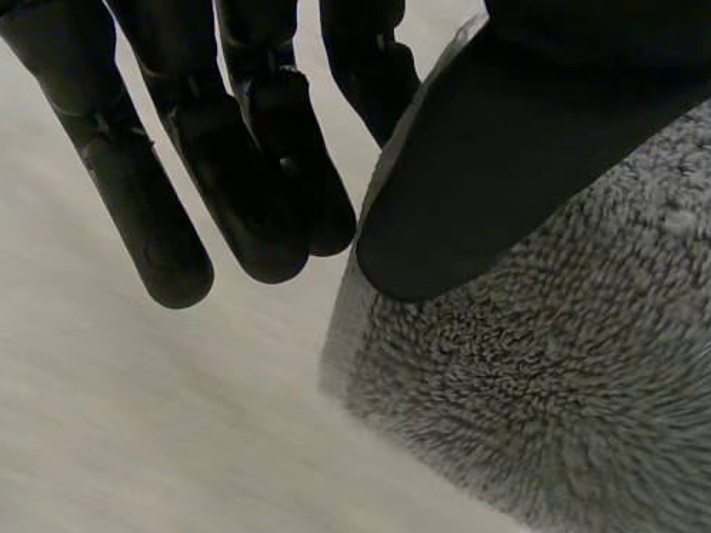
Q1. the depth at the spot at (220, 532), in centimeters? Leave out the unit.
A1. 47.6

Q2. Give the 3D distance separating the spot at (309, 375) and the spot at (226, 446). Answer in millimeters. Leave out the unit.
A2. 110

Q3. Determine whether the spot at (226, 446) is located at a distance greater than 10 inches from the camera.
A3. yep

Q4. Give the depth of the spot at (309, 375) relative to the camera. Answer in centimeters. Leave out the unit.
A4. 57.1

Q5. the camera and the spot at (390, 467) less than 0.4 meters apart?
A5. nope

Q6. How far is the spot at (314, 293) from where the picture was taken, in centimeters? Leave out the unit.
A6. 61.6

